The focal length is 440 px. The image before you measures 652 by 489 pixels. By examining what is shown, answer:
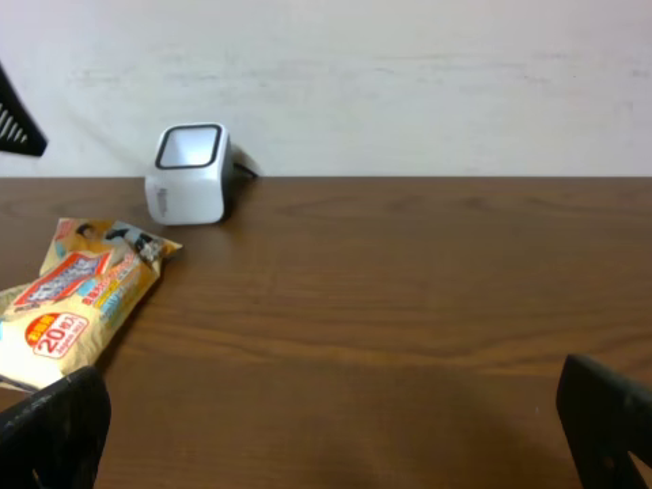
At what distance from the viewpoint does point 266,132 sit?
59.8 cm

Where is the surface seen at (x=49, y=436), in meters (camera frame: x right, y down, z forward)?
(-0.046, 0.032, 0.073)

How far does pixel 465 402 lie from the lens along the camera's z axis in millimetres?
287

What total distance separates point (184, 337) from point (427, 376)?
0.630 ft

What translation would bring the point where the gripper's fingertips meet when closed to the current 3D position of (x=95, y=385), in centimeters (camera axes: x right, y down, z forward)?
(-4.6, -0.6, -0.7)

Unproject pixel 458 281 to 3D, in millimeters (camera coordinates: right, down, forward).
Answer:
(119, 34, 397)

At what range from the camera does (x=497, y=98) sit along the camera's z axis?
53.9 cm

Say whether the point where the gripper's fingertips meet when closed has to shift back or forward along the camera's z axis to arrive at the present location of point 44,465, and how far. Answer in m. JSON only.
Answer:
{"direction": "back", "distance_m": 0.023}

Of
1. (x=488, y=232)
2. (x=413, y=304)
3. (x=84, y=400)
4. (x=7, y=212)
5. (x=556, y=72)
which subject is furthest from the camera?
(x=7, y=212)

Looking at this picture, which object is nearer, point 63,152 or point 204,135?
point 204,135

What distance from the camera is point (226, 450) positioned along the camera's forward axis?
0.878 ft

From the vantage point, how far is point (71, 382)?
0.281 ft

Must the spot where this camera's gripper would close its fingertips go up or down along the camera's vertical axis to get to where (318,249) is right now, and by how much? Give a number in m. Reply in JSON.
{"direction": "up", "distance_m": 0.030}

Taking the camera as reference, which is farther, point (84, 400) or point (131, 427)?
point (131, 427)

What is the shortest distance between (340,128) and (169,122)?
0.24 m

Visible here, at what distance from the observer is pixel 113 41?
1.837 ft

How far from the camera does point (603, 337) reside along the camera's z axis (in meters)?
0.33

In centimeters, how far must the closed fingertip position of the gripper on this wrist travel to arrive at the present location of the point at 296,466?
18.8

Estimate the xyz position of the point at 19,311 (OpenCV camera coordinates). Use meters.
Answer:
(-0.236, 0.052, 0.336)

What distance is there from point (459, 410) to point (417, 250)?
0.624 feet

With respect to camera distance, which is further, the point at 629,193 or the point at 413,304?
the point at 629,193

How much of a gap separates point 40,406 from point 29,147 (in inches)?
11.47

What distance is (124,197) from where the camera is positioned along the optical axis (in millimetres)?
598

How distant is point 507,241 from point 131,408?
14.53 inches

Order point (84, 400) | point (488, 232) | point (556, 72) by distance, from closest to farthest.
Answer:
point (84, 400), point (488, 232), point (556, 72)

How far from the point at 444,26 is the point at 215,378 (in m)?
0.45

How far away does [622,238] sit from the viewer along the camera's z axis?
44.1 cm
